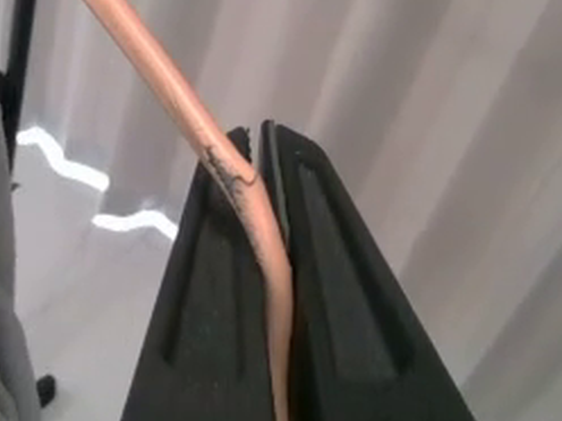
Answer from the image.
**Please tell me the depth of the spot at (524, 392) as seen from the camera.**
The spot at (524, 392) sits about 134.7 centimeters away.

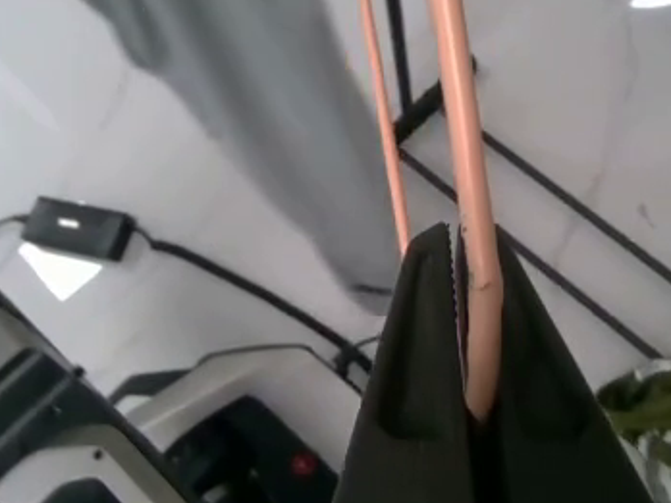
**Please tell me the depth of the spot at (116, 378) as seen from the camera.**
The spot at (116, 378) sits about 124.3 centimeters away.

